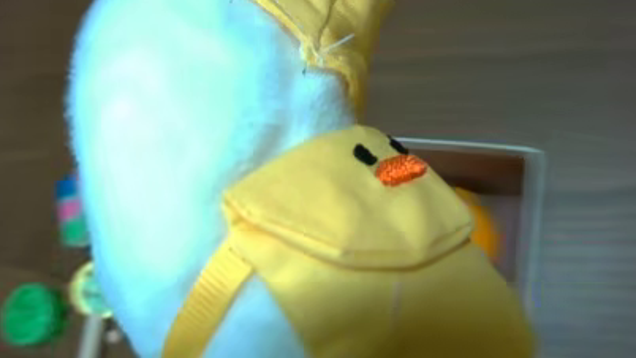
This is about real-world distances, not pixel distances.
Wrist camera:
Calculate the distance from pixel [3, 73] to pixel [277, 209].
0.616 m.
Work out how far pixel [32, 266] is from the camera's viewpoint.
0.466 m.
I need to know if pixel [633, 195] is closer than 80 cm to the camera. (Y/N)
Y.
